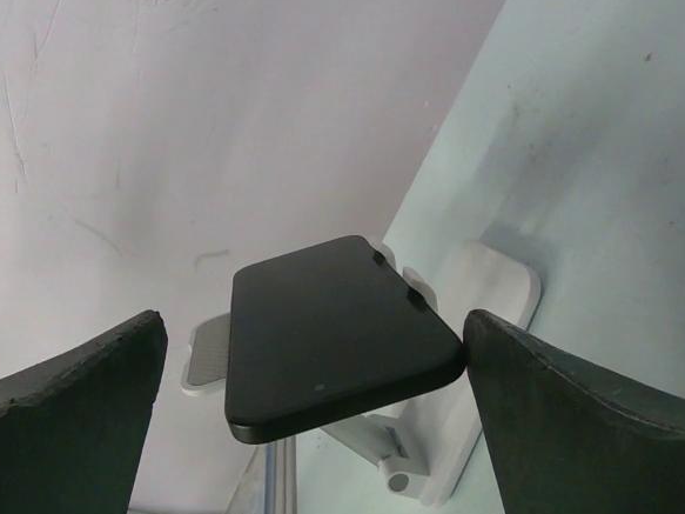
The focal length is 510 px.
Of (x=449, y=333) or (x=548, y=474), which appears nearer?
(x=548, y=474)

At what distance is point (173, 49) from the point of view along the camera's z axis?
0.344 metres

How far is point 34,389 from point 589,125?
19.9cm

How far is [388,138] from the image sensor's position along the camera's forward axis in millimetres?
388

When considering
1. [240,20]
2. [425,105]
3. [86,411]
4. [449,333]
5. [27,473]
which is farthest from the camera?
[425,105]

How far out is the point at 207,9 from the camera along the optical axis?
332 mm

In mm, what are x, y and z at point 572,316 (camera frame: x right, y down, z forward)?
(78, 21, 177)

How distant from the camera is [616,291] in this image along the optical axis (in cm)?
16.3

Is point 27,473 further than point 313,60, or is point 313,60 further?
point 313,60

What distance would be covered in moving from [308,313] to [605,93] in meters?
0.138

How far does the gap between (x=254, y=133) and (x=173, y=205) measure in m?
0.092

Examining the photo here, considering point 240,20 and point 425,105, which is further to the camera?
point 425,105

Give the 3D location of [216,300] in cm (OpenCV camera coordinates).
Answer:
(-11.7, 4.0, 46.3)

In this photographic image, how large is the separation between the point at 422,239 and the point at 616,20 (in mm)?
150

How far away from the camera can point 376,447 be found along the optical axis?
0.225 meters

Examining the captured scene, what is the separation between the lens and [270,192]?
16.04 inches

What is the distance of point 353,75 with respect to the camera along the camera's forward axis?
0.362 metres

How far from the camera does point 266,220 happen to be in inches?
16.59

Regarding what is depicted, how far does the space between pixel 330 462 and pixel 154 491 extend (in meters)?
0.382

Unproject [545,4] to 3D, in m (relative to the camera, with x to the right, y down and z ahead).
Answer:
(0.100, -0.124, 0.253)

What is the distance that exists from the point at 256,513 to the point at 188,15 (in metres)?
0.447

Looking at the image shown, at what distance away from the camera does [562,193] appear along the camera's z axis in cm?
20.0

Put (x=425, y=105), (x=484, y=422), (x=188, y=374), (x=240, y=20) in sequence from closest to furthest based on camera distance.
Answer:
(x=484, y=422)
(x=188, y=374)
(x=240, y=20)
(x=425, y=105)
